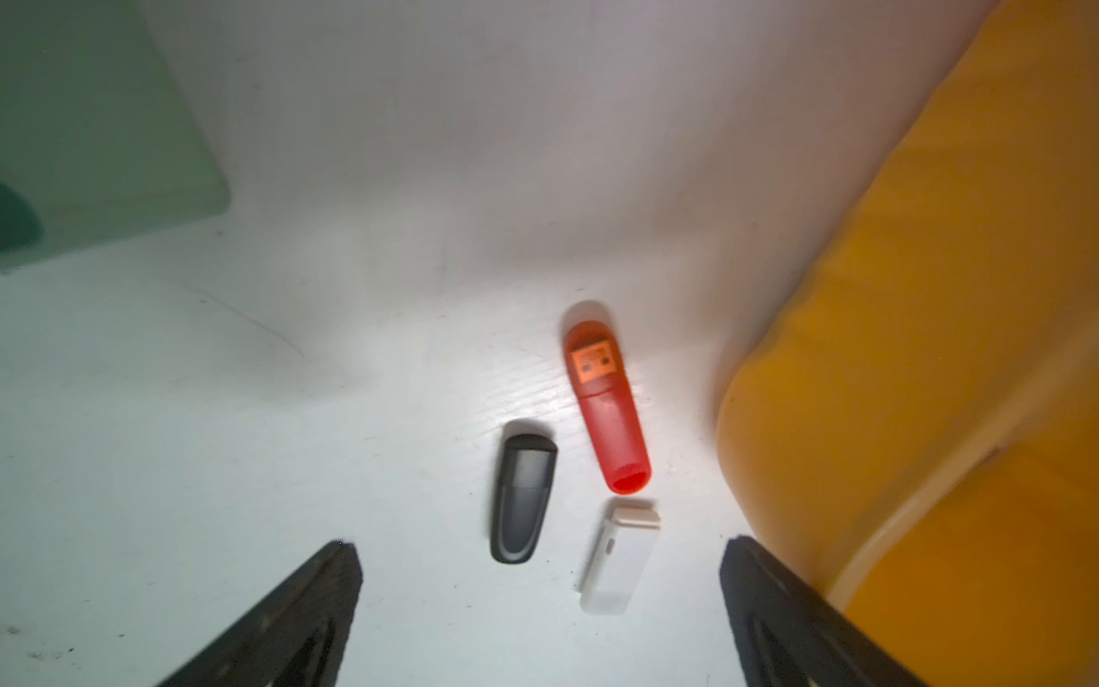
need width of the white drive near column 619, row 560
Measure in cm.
I'd estimate 2.2 cm.
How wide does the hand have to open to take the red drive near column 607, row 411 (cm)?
Just about 1.7 cm.
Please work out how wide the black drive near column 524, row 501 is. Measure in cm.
1.9 cm wide.
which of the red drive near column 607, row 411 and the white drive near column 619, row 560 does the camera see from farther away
The white drive, it's more distant.
